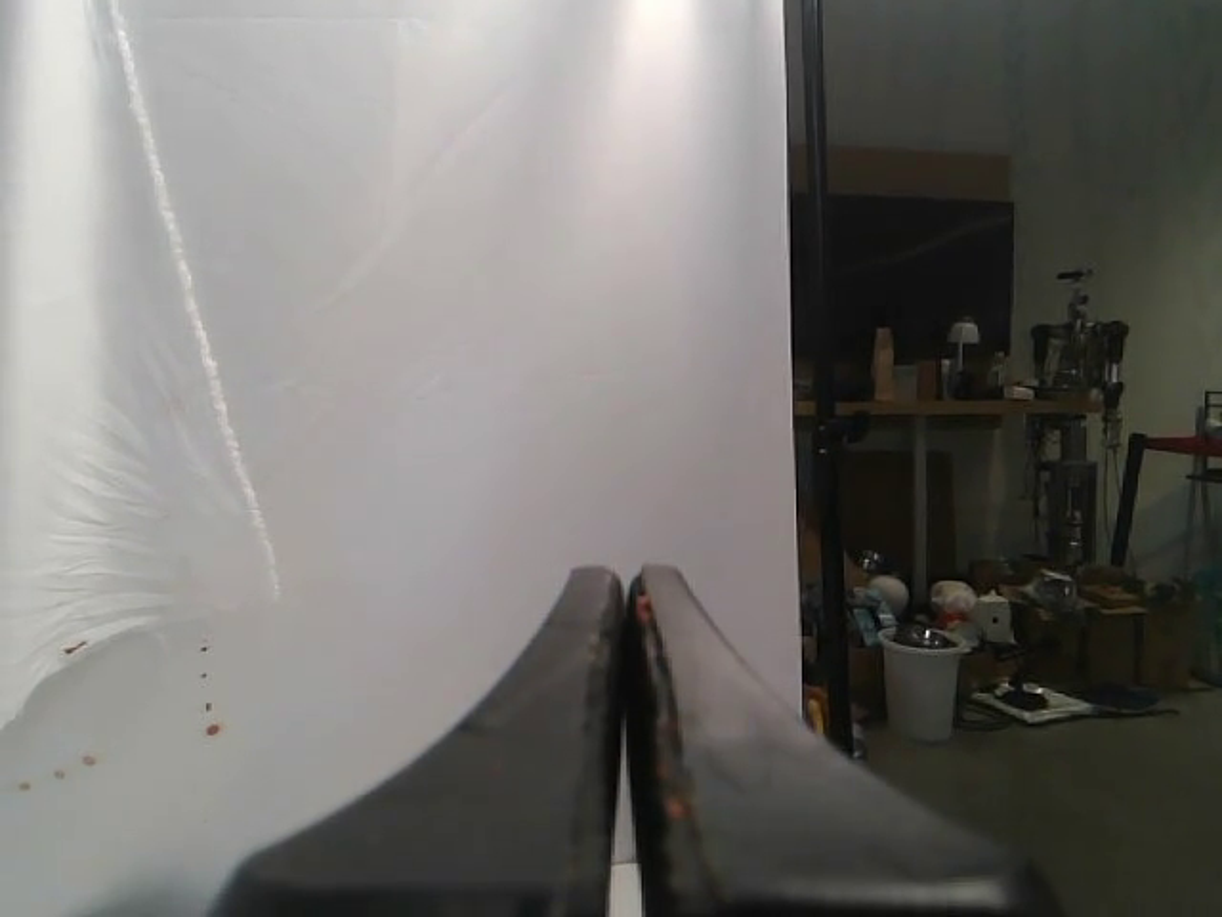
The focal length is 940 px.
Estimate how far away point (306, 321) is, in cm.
66.6
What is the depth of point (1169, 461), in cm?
365.3
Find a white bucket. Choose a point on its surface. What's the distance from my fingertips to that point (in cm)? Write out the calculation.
Where the fingertips would meet: pixel (623, 683), depth ≈ 12.0 cm
White bucket: pixel (923, 677), depth ≈ 294.2 cm
Forward = object depth - fingertip depth = 294.2 - 12.0 = 282.2 cm
Right of the fingertips ≈ 96.7 cm
Down from the fingertips ≈ 76.7 cm
Distance = √(forward² + right² + down²) = √(282.2² + 96.7² + 76.7²) = 308.0 cm
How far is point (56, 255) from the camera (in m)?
0.599
